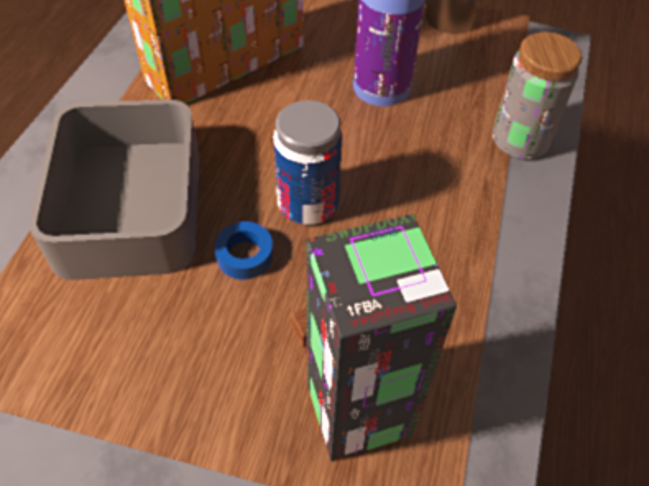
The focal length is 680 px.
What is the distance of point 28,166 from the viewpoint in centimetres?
71.5

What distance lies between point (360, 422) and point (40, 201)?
0.343 m

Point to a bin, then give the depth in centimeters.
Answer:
(119, 191), 69.3 centimeters

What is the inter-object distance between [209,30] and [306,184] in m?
0.226

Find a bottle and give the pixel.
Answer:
[390,13]

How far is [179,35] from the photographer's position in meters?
0.697

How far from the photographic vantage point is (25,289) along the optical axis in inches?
24.84

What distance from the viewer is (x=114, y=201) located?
0.686 m

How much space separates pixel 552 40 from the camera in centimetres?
65.1

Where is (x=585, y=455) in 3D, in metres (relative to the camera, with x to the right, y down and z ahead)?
(0.549, 0.446, 1.434)

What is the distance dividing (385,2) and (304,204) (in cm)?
21.8

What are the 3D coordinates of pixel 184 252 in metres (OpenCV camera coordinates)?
(-0.127, 0.008, 0.630)

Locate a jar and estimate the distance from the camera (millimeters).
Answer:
[308, 161], 594 millimeters

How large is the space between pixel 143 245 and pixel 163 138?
16.7cm

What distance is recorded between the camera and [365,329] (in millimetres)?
375

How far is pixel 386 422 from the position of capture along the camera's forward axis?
0.512 meters

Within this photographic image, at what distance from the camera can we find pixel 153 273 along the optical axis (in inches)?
25.16
